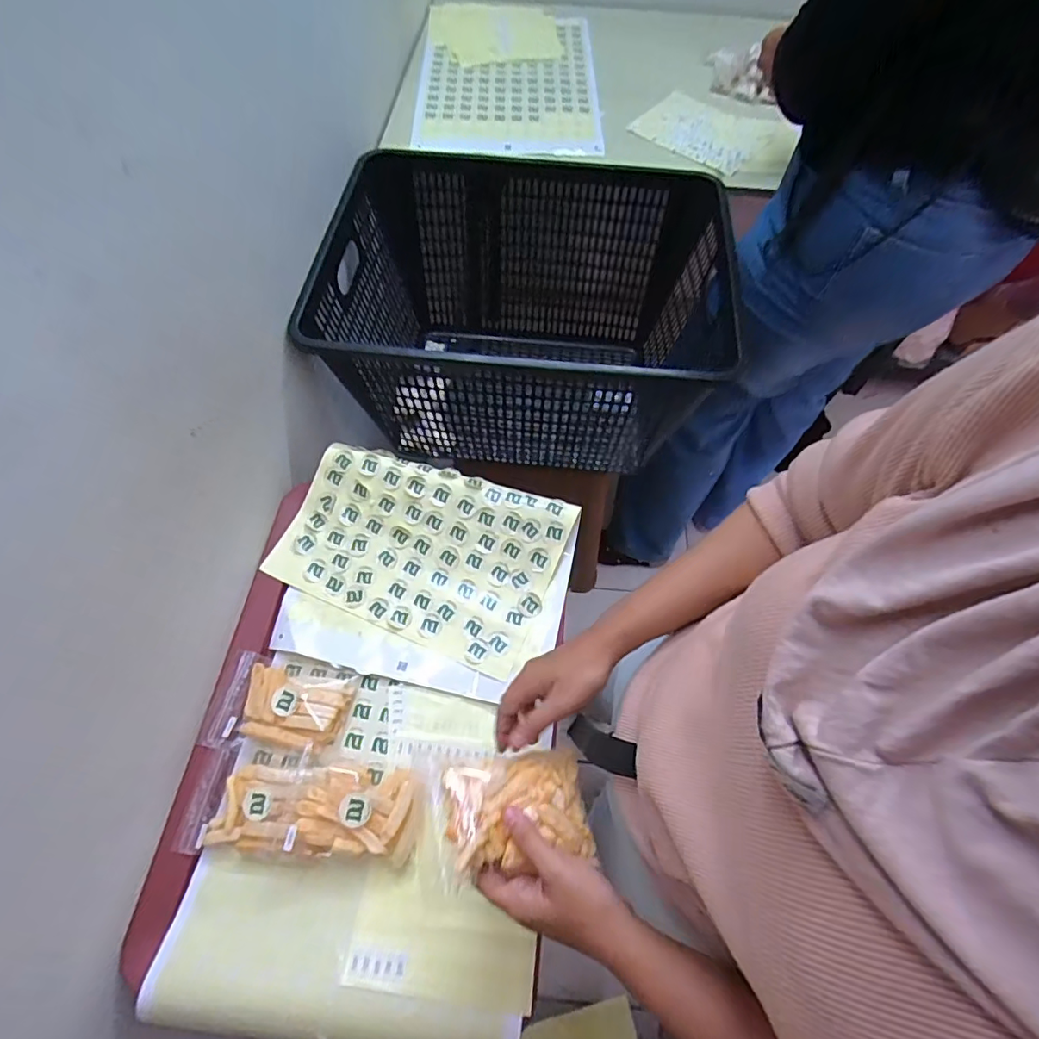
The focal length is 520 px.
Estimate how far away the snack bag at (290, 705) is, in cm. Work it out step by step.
Endpoints: (223, 698), (347, 721)
True size ≈ 13.4 cm
Size in pixels = √((347 - 223)² + (721 - 698)²) = 126 px
Distance = focal length · true size / size in pixels = 520 · 13.4 / 126 = 55.3 cm
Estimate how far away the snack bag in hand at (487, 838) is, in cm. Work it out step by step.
Endpoints: (430, 831), (583, 799)
True size ≈ 11.8 cm
Size in pixels = √((583 - 430)² + (831 - 799)²) = 156 px
Distance = focal length · true size / size in pixels = 520 · 11.8 / 156 = 39.3 cm
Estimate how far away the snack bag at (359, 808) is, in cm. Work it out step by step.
Endpoints: (292, 813), (417, 813)
True size ≈ 12.0 cm
Size in pixels = 417 - 292 = 125 px
Distance = focal length · true size / size in pixels = 520 · 12.0 / 125 = 49.9 cm
